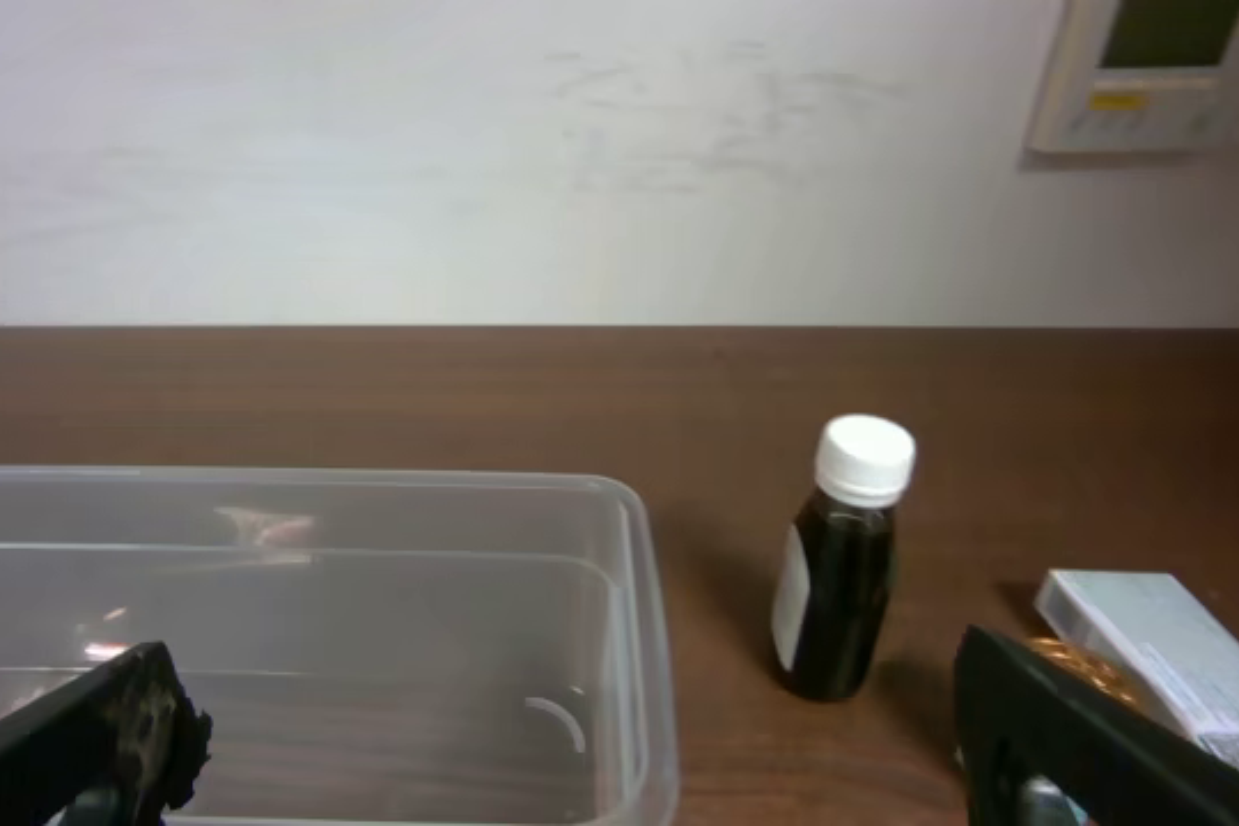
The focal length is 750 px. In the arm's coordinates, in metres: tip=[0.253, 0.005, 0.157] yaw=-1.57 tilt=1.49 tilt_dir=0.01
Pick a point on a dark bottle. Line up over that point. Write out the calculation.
Dark bottle: at (845, 563)
Spot straight below the gripper: below the image
Error right in the image ~ 0.108 m
Error up in the image ~ 0.141 m
Image right, in the arm's axes = (cos(yaw), sin(yaw)) = (cos(-1.57), sin(-1.57)) = (0.001, -1.000)
Image up, in the arm's axes = (-sin(yaw), cos(yaw)) = (1.000, 0.001)
Move = error right * image right + error up * image up = 0.108 * (0.001, -1.000) + 0.141 * (1.000, 0.001) = (0.141, -0.108) m
Target = tip + move = (0.253, 0.005) + (0.141, -0.108) = (0.394, -0.103) m
Length of the move = sqrt(0.141**2 + (-0.108)**2) = 0.178 m
Lined up to begin with (within 0.02 m)? 0.178 >= 0.02, so no
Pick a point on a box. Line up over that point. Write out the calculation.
Box: at (1164, 643)
Spot straight below the gripper: below the image
Error right in the image ~ 0.239 m
Error up in the image ~ 0.141 m
Image right, in the arm's axes = (cos(yaw), sin(yaw)) = (cos(-1.57), sin(-1.57)) = (0.001, -1.000)
Image up, in the arm's axes = (-sin(yaw), cos(yaw)) = (1.000, 0.001)
Move = error right * image right + error up * image up = 0.239 * (0.001, -1.000) + 0.141 * (1.000, 0.001) = (0.141, -0.239) m
Target = tip + move = (0.253, 0.005) + (0.141, -0.239) = (0.394, -0.234) m
Length of the move = sqrt(0.141**2 + (-0.239)**2) = 0.277 m
Lined up to begin with (within 0.02 m)? 0.277 >= 0.02, so no
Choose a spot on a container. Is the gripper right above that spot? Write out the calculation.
Container: at (269, 487)
Spot straight below the gripper: below the image
Error right in the image ~ -0.098 m
Error up in the image ~ 0.151 m
Image right, in the arm's axes = (cos(yaw), sin(yaw)) = (cos(-1.57), sin(-1.57)) = (0.001, -1.000)
Image up, in the arm's axes = (-sin(yaw), cos(yaw)) = (1.000, 0.001)
Move = error right * image right + error up * image up = -0.098 * (0.001, -1.000) + 0.151 * (1.000, 0.001) = (0.151, 0.098) m
Target = tip + move = (0.253, 0.005) + (0.151, 0.098) = (0.404, 0.103) m
Length of the move = sqrt(0.151**2 + 0.098**2) = 0.180 m
Lined up (within 0.02 m)? 0.180 >= 0.02, so no
